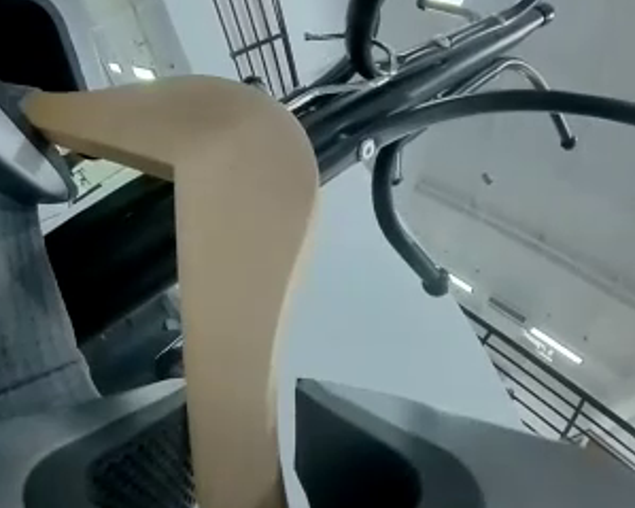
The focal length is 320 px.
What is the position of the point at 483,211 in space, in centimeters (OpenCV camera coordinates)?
(284.4, -68.3, 526.7)

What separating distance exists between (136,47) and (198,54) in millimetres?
937

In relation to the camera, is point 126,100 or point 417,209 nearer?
point 126,100

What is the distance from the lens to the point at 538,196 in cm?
441.6

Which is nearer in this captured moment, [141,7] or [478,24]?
[478,24]

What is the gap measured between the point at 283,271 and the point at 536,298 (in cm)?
652.8

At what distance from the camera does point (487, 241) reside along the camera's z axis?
5.422m

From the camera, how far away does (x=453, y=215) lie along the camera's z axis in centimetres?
561.7

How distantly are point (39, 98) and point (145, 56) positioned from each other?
4.303 meters

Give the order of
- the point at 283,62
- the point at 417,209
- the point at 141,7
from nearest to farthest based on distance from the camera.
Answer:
1. the point at 141,7
2. the point at 283,62
3. the point at 417,209

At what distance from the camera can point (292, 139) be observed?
0.104 metres

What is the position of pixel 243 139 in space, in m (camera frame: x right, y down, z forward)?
(-0.025, -0.039, 0.101)

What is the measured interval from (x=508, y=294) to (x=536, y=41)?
4.221 meters

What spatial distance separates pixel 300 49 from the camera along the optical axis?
11.791 feet

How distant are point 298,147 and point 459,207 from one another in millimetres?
5938

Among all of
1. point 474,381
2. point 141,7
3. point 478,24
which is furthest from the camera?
point 141,7

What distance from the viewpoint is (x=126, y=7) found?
257.6 cm

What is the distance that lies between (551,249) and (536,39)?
314.1 cm

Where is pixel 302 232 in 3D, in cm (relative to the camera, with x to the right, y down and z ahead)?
(-0.5, -0.7, 10.2)

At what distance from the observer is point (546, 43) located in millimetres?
3030

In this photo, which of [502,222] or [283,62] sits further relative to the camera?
[502,222]

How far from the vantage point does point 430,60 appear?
0.571ft

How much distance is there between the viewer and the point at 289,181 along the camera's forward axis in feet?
0.338
